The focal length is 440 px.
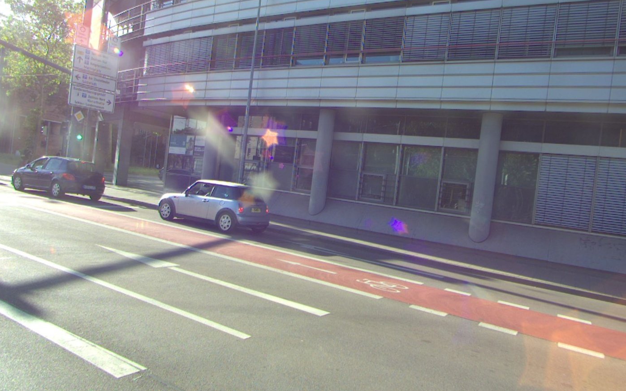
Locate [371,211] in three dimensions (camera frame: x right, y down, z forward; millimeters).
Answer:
(2128, 544, 16103)

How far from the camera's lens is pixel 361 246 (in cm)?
1299

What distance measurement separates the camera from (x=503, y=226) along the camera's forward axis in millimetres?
13952

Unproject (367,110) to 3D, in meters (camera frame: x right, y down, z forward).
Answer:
(1.97, -2.95, 15.98)

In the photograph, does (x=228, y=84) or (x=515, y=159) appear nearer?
(x=515, y=159)

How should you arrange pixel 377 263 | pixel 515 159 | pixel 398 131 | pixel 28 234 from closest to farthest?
pixel 28 234, pixel 377 263, pixel 515 159, pixel 398 131

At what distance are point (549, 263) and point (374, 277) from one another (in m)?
6.74

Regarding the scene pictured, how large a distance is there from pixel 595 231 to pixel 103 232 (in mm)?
13350

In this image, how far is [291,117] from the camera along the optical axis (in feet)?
61.0

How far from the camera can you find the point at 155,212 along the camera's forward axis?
16118 millimetres

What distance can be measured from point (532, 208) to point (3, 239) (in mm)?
13713

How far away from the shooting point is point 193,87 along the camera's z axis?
20.0 meters

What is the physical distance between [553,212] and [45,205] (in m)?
15.5

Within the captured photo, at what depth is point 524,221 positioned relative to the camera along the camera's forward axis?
13.9 m

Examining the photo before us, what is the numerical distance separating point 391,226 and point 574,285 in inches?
235

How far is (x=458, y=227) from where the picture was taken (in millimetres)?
14404

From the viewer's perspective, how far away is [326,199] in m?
17.2

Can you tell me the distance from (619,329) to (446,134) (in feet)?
29.6

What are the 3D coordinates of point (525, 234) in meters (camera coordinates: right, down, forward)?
(6.50, 1.15, 13.52)

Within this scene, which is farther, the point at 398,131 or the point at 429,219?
the point at 398,131

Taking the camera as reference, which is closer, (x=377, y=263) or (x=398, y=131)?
(x=377, y=263)

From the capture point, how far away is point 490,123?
541 inches

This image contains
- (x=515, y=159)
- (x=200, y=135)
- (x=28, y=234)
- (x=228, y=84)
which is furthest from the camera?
(x=200, y=135)
